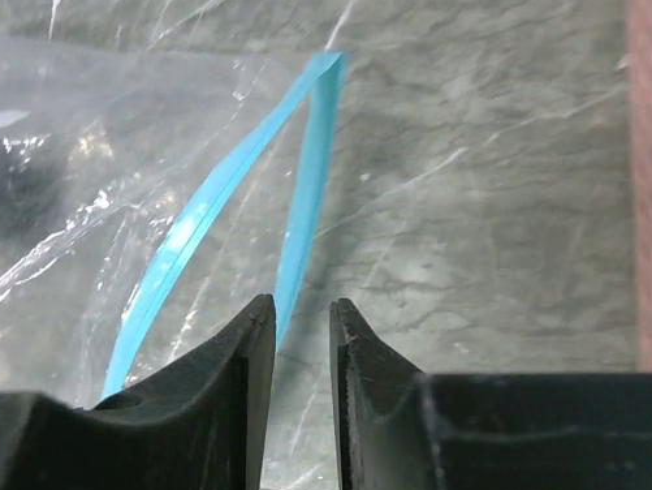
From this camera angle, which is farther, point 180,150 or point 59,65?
point 59,65

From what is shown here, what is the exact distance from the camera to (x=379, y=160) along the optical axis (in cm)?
23.8

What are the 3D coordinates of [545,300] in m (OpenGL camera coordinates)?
(0.090, -0.023, -0.209)

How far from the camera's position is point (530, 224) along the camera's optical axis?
21.4cm

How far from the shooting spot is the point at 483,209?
22.1 cm

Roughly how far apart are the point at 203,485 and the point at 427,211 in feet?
0.61

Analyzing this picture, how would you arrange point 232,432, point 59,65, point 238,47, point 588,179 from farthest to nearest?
point 59,65 > point 238,47 > point 588,179 > point 232,432

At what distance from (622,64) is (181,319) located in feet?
0.76

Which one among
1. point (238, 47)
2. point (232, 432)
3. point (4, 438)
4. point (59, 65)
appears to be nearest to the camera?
point (4, 438)

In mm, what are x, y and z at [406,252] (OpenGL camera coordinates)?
(36, -3, -229)

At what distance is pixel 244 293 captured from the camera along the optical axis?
9.87 inches

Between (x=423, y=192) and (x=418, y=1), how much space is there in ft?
0.30

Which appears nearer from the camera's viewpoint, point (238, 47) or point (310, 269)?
point (310, 269)

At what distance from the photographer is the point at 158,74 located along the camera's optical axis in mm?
284

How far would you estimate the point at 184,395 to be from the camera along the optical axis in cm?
7.7

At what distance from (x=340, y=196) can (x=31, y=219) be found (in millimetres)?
190

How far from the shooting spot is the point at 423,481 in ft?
0.12

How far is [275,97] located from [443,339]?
0.14 m

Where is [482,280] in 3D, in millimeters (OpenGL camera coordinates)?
(66, -15, -217)

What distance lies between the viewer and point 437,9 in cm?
23.8

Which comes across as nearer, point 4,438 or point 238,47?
point 4,438

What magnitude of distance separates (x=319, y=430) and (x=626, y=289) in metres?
0.14

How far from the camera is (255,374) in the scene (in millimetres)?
99
